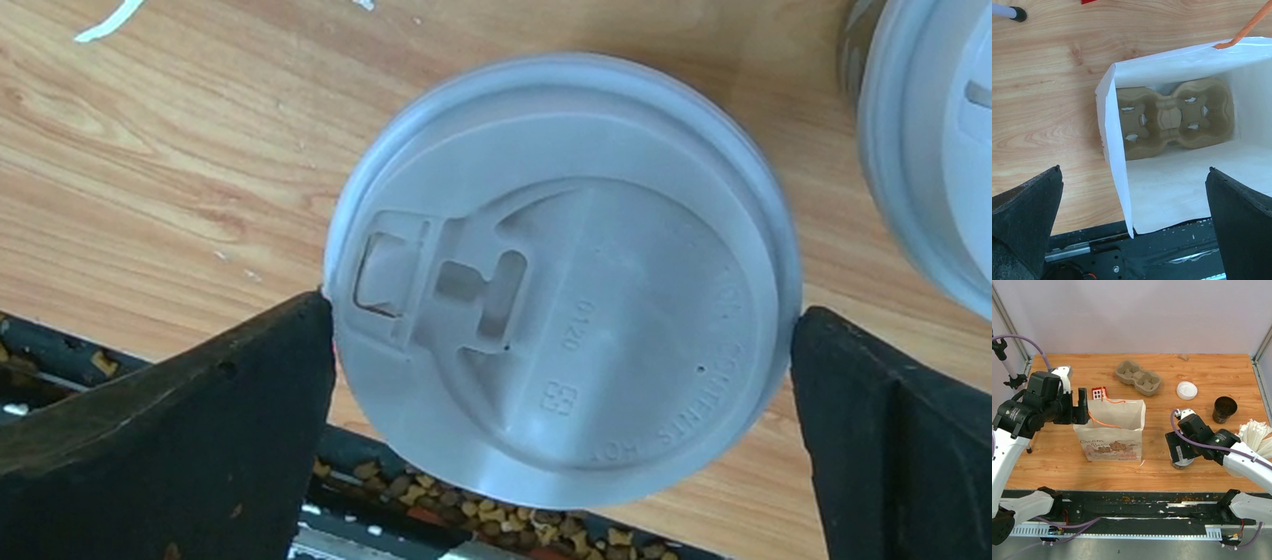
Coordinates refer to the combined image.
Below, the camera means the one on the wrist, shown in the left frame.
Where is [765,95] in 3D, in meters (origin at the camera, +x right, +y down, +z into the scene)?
(0.077, -0.052, 0.221)

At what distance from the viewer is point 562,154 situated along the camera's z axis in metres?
0.133

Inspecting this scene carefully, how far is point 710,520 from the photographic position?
278 mm

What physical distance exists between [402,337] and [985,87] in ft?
0.345

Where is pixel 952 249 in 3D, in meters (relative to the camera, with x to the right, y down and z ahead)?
(0.076, -0.005, 0.128)

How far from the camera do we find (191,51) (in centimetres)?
24.3

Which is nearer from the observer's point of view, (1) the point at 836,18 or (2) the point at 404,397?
(2) the point at 404,397

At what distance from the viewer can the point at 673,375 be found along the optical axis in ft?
0.474

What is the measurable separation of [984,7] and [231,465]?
0.125 meters

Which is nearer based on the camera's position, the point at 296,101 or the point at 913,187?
the point at 913,187

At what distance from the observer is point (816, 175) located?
0.745ft

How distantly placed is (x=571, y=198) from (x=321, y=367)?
52 mm

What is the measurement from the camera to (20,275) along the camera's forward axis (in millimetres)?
281

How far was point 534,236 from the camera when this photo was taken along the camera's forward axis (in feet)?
0.453

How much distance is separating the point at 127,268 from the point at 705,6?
0.647ft

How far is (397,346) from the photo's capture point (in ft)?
0.488
